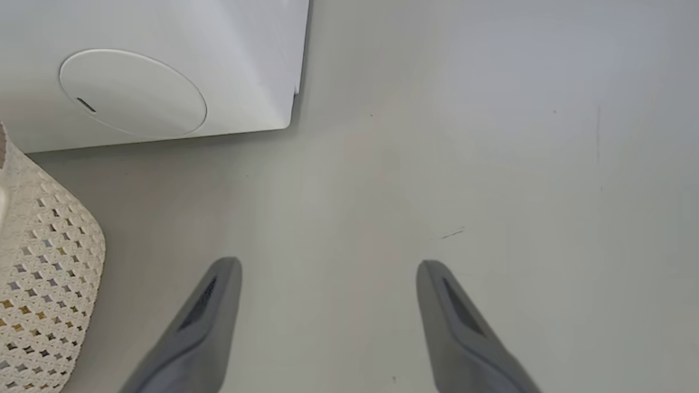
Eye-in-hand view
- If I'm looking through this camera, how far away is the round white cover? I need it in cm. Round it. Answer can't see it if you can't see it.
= 32
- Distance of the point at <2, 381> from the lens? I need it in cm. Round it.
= 26
